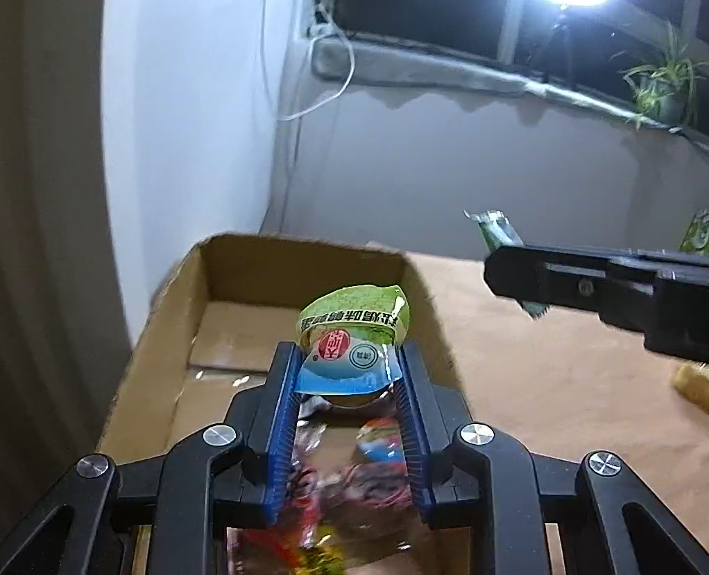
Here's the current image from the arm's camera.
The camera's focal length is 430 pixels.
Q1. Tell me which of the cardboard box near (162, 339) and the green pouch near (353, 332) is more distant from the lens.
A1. the cardboard box

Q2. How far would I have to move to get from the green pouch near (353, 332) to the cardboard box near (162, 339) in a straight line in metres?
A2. 0.161 metres

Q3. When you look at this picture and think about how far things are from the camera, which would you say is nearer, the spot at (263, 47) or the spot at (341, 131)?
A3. the spot at (263, 47)

